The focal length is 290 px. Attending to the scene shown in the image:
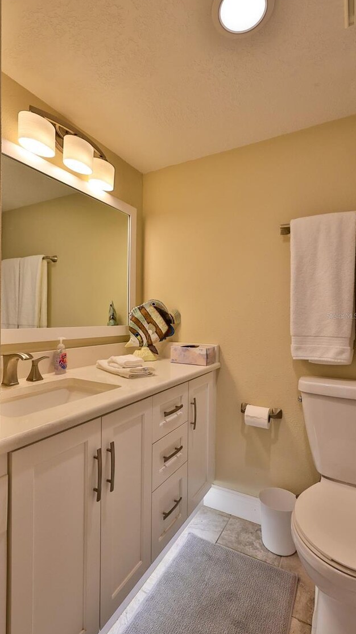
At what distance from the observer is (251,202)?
5.61 ft

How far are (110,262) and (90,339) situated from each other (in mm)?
479

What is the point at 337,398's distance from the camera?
1322 millimetres

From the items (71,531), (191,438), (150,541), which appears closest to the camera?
(71,531)

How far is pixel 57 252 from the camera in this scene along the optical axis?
4.80 feet

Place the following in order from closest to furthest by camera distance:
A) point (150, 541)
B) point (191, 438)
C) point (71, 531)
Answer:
point (71, 531), point (150, 541), point (191, 438)

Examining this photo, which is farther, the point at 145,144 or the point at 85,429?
the point at 145,144

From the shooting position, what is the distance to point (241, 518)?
1.70 metres

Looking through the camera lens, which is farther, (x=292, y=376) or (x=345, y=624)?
(x=292, y=376)

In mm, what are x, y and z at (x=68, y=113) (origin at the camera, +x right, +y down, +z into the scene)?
(-545, -1014, 1460)

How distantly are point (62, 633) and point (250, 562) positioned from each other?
0.92 metres

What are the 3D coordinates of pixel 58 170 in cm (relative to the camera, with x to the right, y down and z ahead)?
(-58, -71, 142)

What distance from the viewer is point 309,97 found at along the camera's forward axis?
1353 millimetres

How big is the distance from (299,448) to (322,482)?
266 millimetres

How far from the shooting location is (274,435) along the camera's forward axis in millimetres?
1645

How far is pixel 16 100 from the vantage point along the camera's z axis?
4.12 feet

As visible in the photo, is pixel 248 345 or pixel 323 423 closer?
pixel 323 423

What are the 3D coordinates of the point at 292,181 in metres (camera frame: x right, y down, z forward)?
(0.62, -0.74, 1.60)

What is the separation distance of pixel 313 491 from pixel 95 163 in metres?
1.86

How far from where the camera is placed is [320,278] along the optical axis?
1429mm

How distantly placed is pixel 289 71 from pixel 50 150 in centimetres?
106

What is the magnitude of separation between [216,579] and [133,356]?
1.06 metres

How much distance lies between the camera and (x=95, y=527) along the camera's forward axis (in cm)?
91
